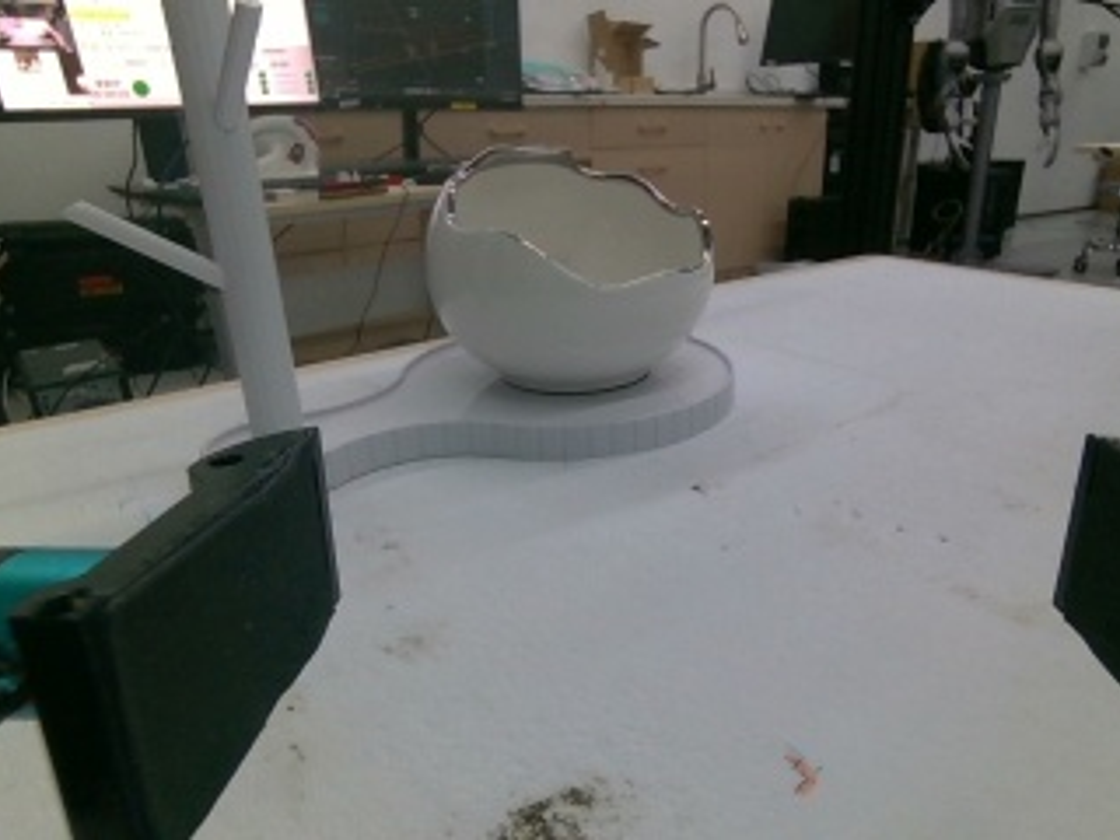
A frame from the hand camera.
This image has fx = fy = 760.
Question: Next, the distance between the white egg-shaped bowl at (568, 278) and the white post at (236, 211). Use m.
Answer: 0.122 m.

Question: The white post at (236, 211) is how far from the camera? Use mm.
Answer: 264 mm.

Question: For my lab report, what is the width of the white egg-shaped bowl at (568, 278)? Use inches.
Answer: 4.8 in.

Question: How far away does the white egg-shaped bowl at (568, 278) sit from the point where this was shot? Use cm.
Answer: 30.5 cm.

